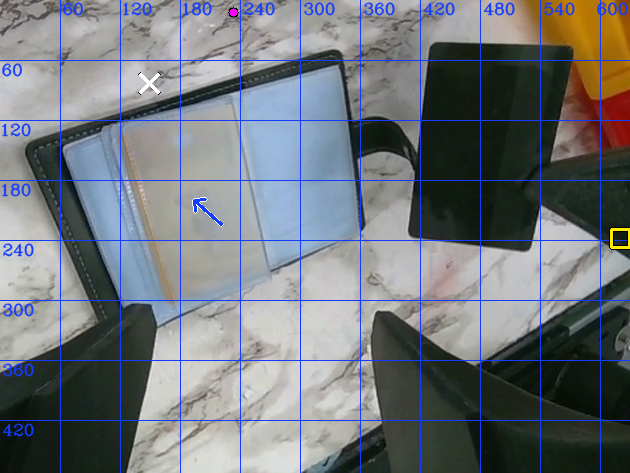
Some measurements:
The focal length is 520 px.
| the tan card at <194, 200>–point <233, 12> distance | 0.087 meters |
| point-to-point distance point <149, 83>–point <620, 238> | 0.206 meters |
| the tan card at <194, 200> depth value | 0.238 meters |
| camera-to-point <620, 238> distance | 0.214 meters |
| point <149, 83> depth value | 0.225 meters |
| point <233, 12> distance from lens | 0.237 meters |
